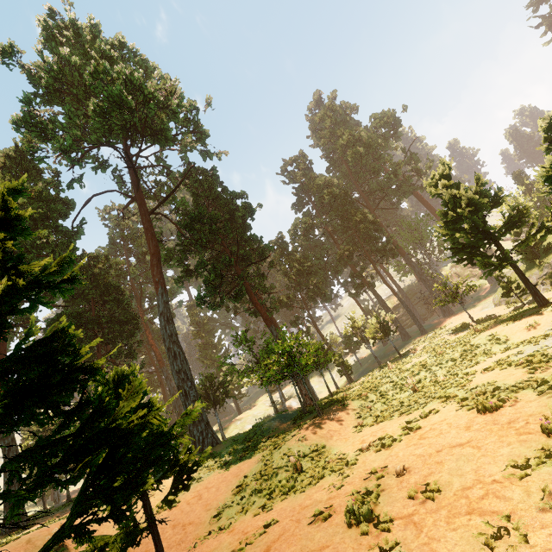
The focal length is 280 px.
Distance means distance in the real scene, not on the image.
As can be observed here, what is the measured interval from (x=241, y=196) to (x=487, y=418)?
89.5 ft

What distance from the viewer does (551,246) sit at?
26.8 m

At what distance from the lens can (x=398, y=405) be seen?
13992 mm

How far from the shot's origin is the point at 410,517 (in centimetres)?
591

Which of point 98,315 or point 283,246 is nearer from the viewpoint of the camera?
point 98,315

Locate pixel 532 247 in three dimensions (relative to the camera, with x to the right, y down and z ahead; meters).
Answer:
(25.99, -2.84, 27.95)

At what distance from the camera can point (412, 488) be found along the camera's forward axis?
6711 millimetres

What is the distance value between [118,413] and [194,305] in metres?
56.2

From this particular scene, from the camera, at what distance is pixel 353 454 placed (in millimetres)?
10656

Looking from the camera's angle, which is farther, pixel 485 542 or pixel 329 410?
pixel 329 410

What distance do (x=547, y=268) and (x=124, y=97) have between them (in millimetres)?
40416

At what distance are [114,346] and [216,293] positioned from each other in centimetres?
1564

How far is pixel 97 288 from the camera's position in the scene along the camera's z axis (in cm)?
3030

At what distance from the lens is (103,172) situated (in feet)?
96.0

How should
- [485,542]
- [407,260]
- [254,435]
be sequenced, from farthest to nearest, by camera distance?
1. [407,260]
2. [254,435]
3. [485,542]

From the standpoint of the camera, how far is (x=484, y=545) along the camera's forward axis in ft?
14.7

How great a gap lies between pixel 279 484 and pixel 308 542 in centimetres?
468

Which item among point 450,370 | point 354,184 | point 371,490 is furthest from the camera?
point 354,184

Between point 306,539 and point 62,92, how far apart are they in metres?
39.3

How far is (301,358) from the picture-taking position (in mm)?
16953

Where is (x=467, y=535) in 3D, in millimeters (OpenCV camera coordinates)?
(3343, 4516, 4809)

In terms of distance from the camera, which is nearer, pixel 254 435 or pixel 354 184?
pixel 254 435

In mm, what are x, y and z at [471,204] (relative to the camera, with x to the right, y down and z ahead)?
(12519, -4560, 17688)
